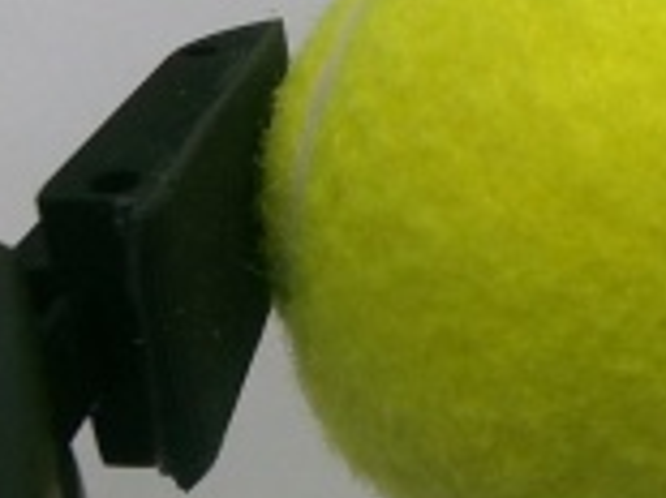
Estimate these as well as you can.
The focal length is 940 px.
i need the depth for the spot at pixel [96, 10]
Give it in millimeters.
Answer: 325 millimeters
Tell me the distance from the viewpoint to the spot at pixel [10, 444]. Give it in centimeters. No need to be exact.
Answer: 6 centimeters
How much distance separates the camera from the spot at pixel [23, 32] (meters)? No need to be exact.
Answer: 0.32 meters
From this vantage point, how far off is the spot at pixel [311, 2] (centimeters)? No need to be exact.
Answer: 32 centimeters
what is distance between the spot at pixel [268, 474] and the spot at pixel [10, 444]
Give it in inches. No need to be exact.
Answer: 7 inches
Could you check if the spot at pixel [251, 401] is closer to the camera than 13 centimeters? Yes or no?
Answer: no
